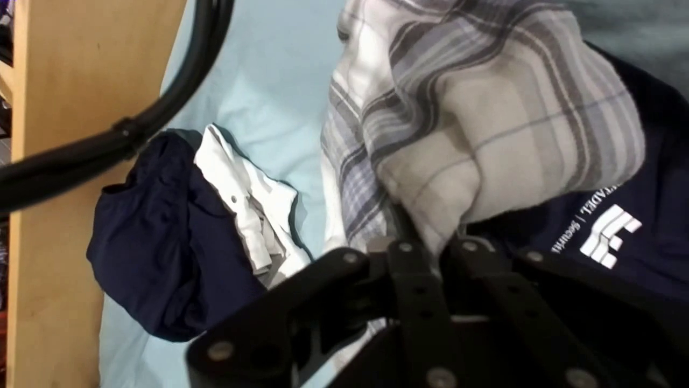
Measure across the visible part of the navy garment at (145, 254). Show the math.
True size ~ 18.0 cm
Opposite edges: (99, 283), (224, 207)
Size in the image = sqrt((224 - 99)**2 + (283 - 207)**2) = 146 px
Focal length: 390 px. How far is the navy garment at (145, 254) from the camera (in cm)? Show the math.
Depth = focal length * true size / size in the image = 390 * 18.0 / 146 = 48.1 cm
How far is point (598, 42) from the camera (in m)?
0.291
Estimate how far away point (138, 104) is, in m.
0.489
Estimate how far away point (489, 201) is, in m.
0.139
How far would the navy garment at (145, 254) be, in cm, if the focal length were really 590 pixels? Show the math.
Depth = focal length * true size / size in the image = 590 * 18.0 / 146 = 72.7 cm
